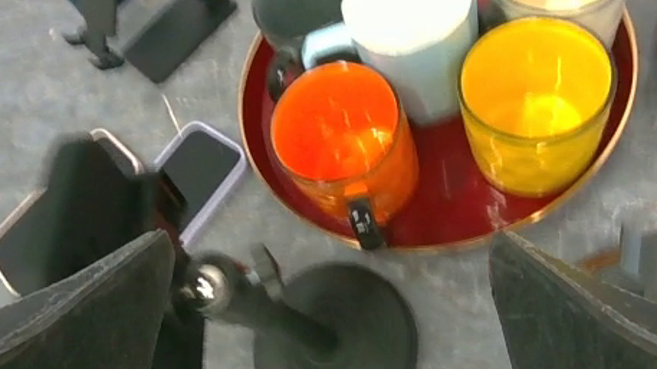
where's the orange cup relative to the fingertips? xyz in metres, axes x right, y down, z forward (0.007, -0.037, 0.250)
